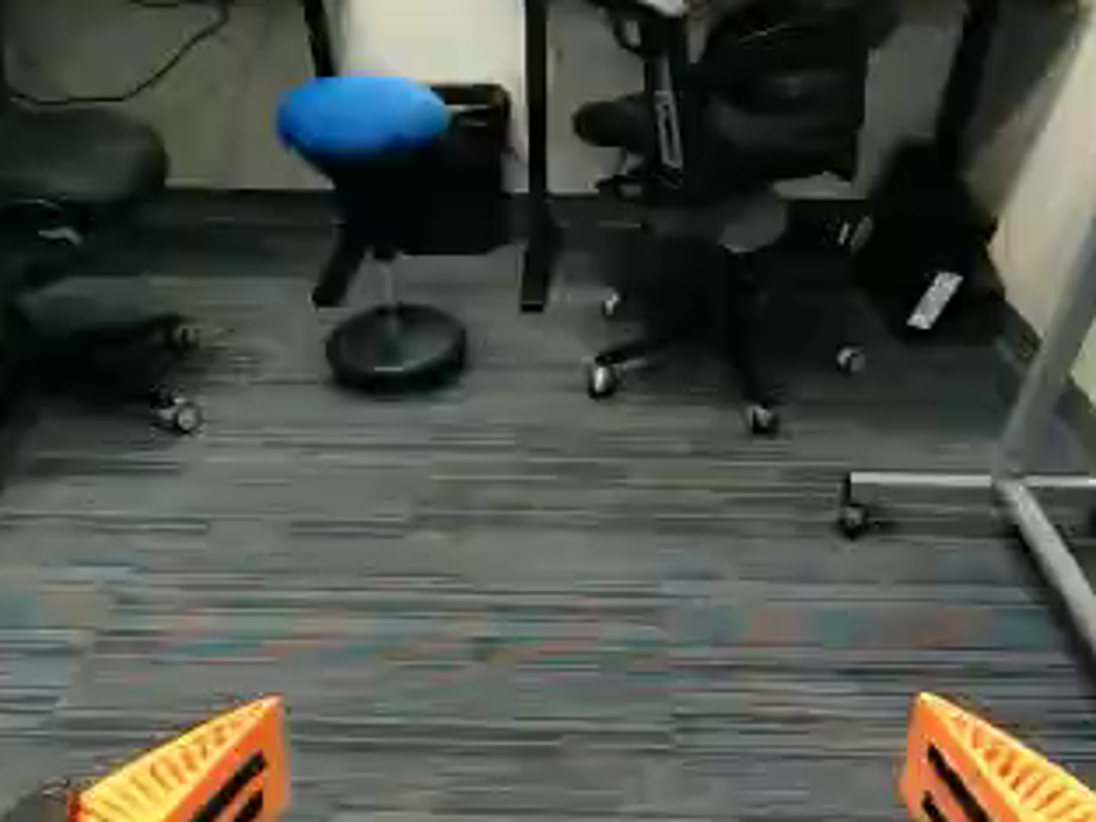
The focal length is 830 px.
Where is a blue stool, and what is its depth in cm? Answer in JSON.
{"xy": [376, 131], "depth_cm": 150.2}
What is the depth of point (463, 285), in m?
2.299
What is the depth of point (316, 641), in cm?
132.2
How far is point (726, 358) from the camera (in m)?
2.006
